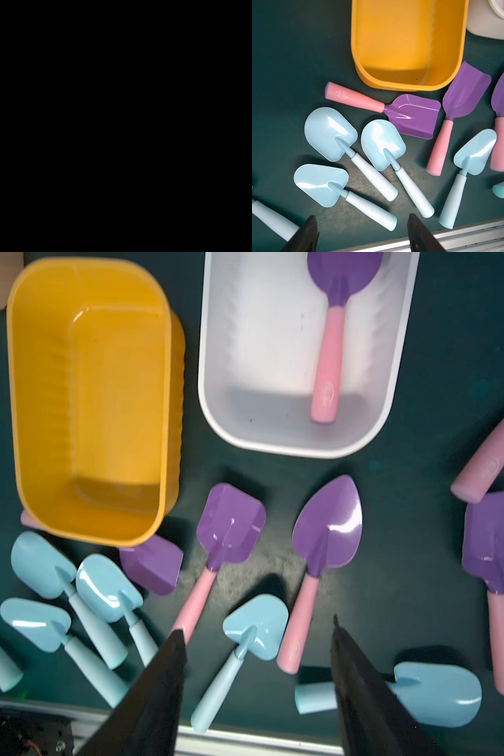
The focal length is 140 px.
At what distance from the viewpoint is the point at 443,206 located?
0.32 m

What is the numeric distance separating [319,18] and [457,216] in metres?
0.46

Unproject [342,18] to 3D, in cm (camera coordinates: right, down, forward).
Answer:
(-6.1, -16.9, 24.1)

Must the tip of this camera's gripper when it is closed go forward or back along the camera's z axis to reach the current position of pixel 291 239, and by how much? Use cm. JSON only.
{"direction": "back", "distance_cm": 2.8}

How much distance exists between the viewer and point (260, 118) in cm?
21.8

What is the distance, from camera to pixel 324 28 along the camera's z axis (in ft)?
0.77

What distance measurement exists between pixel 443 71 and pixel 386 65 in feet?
0.31

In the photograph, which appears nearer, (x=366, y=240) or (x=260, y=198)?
(x=260, y=198)

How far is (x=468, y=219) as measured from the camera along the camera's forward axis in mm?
334

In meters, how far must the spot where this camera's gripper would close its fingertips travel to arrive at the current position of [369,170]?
0.16

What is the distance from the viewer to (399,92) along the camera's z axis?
0.27 meters

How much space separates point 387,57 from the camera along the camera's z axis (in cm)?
26.2

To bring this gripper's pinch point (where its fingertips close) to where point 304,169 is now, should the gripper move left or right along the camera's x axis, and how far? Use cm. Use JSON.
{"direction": "left", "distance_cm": 11.3}

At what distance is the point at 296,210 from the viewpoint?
24.1cm

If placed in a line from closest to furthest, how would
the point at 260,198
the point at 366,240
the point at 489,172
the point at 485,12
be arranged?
the point at 260,198 → the point at 485,12 → the point at 366,240 → the point at 489,172

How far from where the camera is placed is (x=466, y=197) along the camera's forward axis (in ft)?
1.07

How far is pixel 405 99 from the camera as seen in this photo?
0.26 m

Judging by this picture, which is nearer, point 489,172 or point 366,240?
point 366,240

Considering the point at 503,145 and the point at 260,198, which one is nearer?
the point at 260,198

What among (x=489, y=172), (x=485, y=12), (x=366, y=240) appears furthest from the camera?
(x=489, y=172)

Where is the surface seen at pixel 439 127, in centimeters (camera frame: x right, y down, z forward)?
(12.1, 0.5, 29.9)

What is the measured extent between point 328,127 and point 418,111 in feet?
0.53

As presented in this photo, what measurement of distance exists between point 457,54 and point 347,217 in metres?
0.32

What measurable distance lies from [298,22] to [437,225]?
454 millimetres

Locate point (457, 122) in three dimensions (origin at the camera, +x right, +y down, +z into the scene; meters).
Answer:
(0.162, -0.006, 0.310)

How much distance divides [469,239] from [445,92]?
31.6 centimetres

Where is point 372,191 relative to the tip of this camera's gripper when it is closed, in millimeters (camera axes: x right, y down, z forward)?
(-1, 68, 182)
